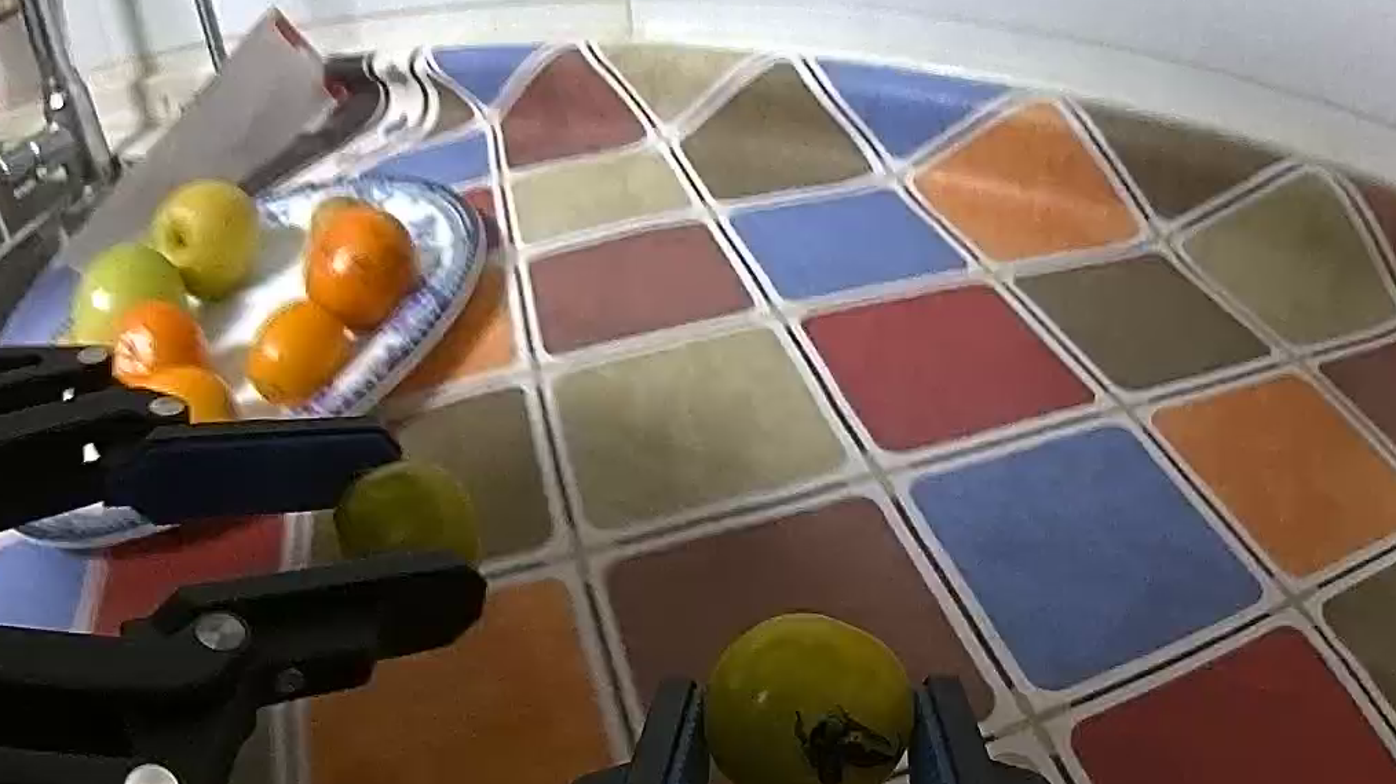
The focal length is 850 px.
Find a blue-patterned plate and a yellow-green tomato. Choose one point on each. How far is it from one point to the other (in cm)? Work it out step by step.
Blue-patterned plate: at (448, 230), depth: about 28.9 cm
Yellow-green tomato: at (807, 702), depth: about 10.7 cm
Offset in the image plane: about 18.0 cm
Depth offset = 28.9 - 10.7 = 18.2 cm
Distance = sqrt(offset in the image plane^2 + depth offset^2) = sqrt(18.0^2 + 18.2^2) = 25.6 cm
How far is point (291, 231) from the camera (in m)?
0.32
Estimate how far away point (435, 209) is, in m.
0.30
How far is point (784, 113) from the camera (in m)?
0.33
